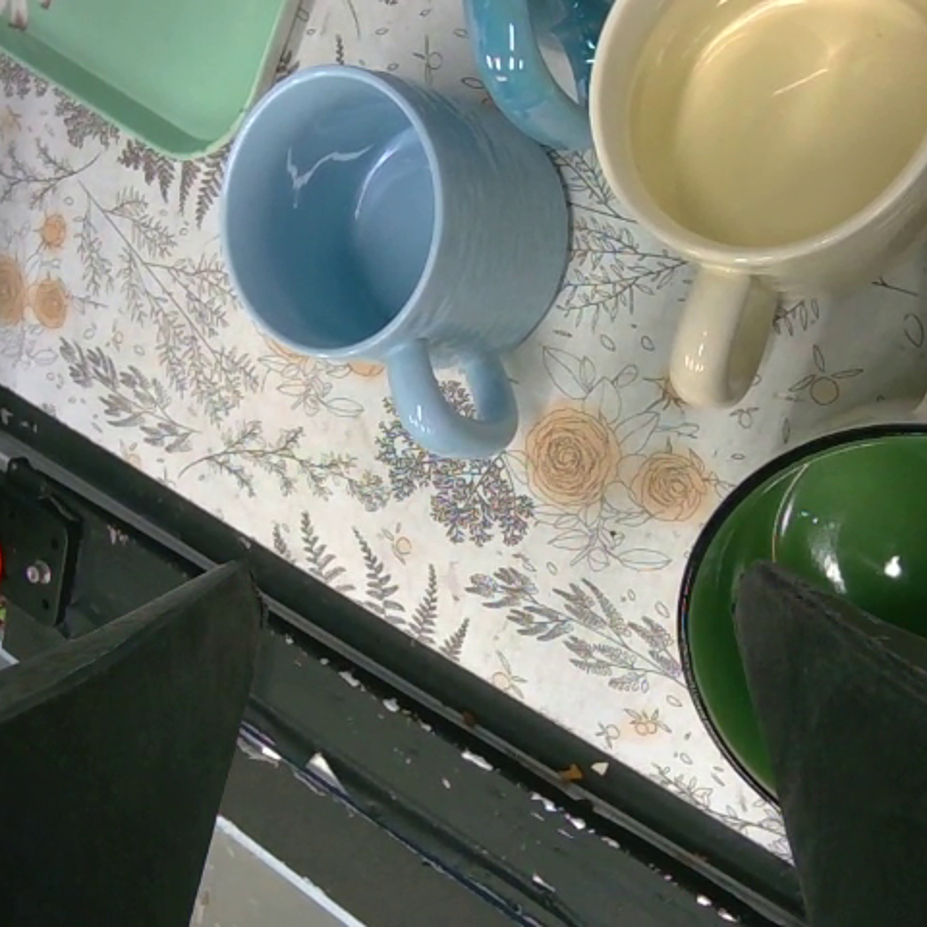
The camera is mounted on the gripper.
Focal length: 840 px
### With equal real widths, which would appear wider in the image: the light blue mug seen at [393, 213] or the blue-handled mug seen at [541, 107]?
The blue-handled mug

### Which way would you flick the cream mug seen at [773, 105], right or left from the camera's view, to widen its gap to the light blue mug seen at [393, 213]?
Right

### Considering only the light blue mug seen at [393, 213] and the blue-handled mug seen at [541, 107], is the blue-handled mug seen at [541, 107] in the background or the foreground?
The foreground

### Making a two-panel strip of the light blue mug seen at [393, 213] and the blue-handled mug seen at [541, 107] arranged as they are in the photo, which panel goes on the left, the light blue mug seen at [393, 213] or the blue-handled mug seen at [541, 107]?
The light blue mug

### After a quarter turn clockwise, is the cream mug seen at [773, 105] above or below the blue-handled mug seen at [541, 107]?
Below

